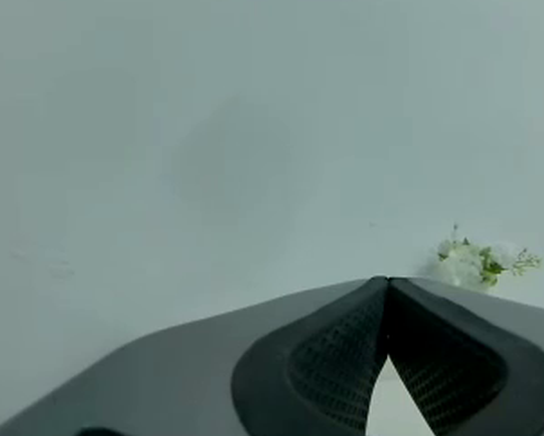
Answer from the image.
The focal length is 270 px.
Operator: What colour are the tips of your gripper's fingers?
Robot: Black
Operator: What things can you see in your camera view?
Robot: I can see my gripper with its two dark fingers, and a small bunch of white flowers with green leaves against a plain pale surface.
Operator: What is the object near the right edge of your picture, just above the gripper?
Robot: A small bunch of flowers
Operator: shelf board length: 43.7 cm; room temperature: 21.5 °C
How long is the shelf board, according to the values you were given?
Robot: The shelf board is 43.7 cm long.
Operator: What's the depth to the flowers located at column 483, row 263? No need to be exact. Spell it out.
Robot: thirteen inches
